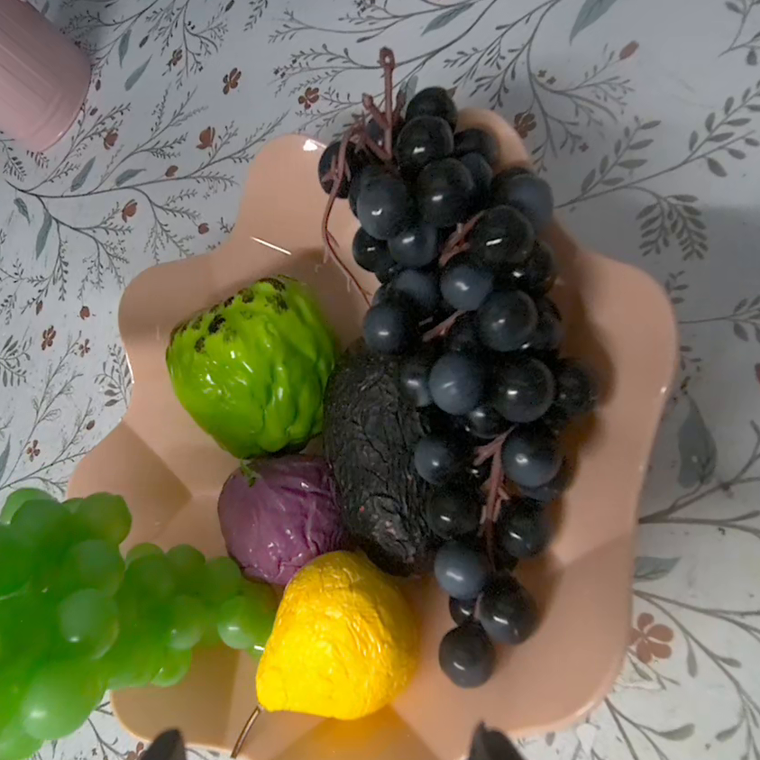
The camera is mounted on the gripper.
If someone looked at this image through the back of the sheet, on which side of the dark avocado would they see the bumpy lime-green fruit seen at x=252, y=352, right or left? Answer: right
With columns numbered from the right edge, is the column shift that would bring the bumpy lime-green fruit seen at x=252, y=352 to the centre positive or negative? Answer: negative
